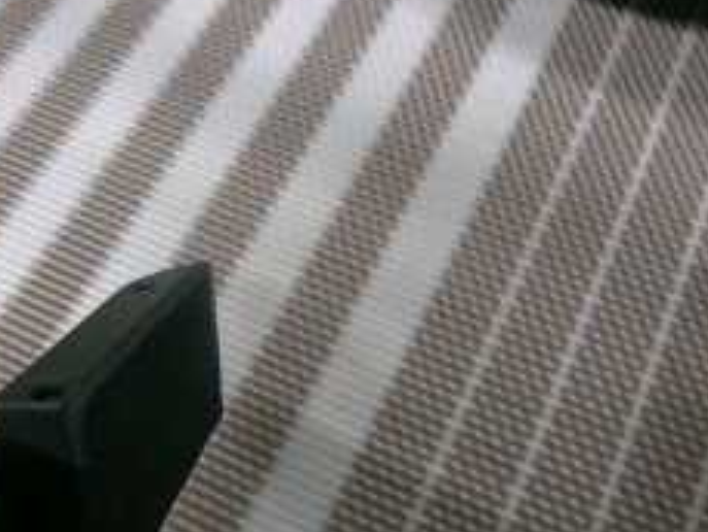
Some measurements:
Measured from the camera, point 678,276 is 110 mm away.
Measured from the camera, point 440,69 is 132 mm away.
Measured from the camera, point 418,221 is 120 mm away.
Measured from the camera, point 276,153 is 129 mm away.
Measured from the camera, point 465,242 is 117 mm away.
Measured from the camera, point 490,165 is 123 mm away.
